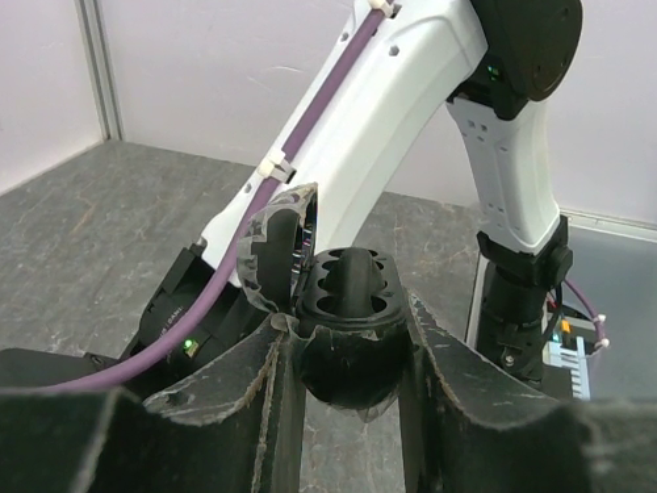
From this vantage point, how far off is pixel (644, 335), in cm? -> 57.8
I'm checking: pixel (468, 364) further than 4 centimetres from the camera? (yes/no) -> yes
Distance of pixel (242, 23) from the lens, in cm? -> 83.3
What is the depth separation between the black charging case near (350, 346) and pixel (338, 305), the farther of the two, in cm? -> 2.6
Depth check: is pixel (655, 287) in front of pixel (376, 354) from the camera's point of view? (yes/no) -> no
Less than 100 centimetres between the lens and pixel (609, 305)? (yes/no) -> yes
